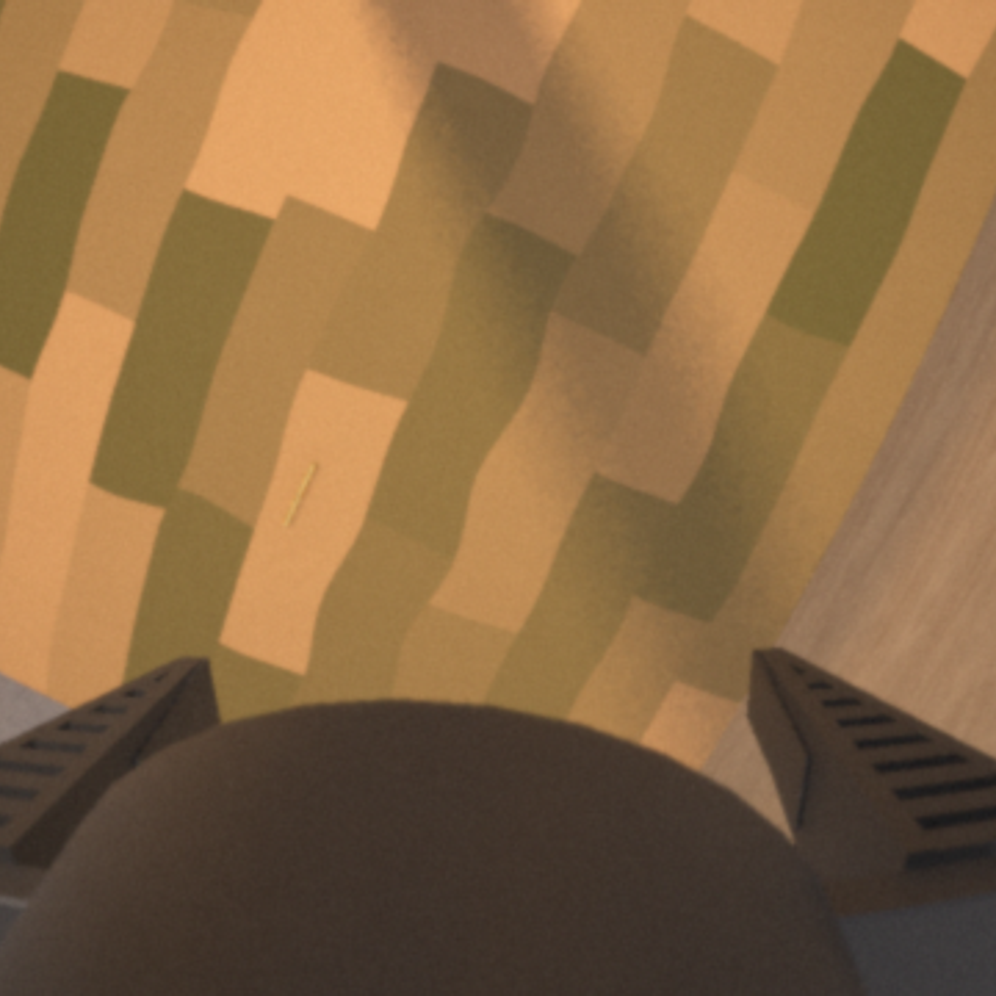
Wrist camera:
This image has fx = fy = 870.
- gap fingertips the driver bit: 28.6 cm
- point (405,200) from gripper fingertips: 28.7 cm
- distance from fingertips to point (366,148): 29.8 cm
